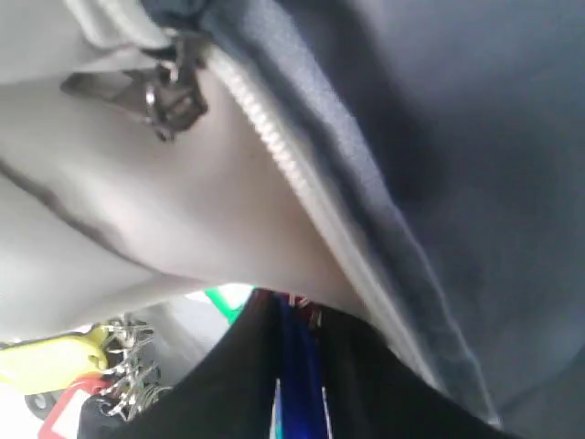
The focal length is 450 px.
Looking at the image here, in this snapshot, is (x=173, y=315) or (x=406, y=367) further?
(x=173, y=315)

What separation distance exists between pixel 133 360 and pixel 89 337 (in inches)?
0.79

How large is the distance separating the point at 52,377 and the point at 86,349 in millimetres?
17

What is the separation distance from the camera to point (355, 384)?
0.07 metres

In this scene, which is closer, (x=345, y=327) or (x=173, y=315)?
(x=345, y=327)

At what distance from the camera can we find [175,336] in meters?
0.19

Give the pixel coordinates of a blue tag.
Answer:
(297, 367)

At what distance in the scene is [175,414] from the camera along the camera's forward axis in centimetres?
6.4

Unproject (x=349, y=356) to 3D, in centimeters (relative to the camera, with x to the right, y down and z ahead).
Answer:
(1.1, 2.9, 8.3)

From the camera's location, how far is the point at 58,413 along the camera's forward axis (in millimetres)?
182

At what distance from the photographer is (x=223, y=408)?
66 millimetres

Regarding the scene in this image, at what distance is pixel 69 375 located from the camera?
0.600ft

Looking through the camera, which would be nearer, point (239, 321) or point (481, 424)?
point (481, 424)

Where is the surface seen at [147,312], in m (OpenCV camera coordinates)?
(-0.060, 0.047, 0.188)

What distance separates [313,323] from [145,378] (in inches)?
4.66

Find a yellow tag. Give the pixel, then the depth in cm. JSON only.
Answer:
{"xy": [46, 360], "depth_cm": 18.1}

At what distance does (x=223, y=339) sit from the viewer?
8.9 cm

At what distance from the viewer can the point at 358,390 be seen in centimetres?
7.2

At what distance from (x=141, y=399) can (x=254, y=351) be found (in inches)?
5.09
